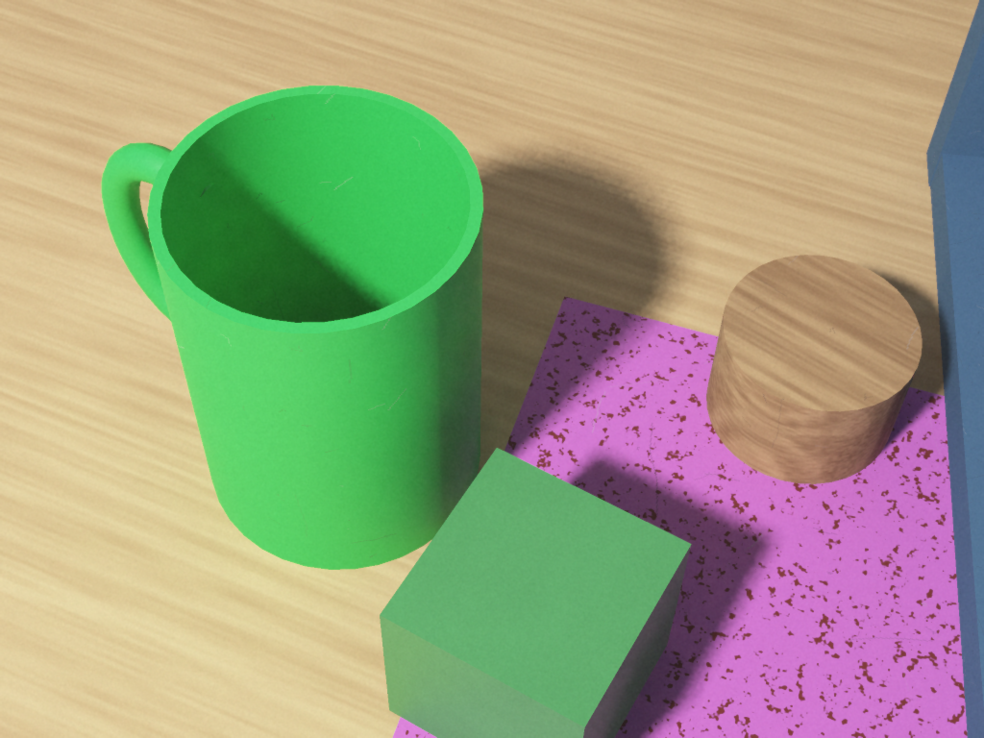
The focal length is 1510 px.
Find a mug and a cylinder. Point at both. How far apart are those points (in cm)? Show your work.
Mug: pixel (317, 246), depth ≈ 41.7 cm
Cylinder: pixel (811, 368), depth ≈ 41.0 cm
Gap across the image ≈ 13.9 cm
Depth gap = 41.7 - 41.0 = 0.7 cm
Total distance = sqrt(gap across the image^2 + depth gap^2) = sqrt(13.9^2 + 0.7^2) = 13.9 cm
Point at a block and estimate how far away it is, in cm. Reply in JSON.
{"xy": [530, 612], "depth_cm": 34.6}
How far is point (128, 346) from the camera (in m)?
0.457
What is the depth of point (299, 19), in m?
0.545
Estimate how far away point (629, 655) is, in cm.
34.5
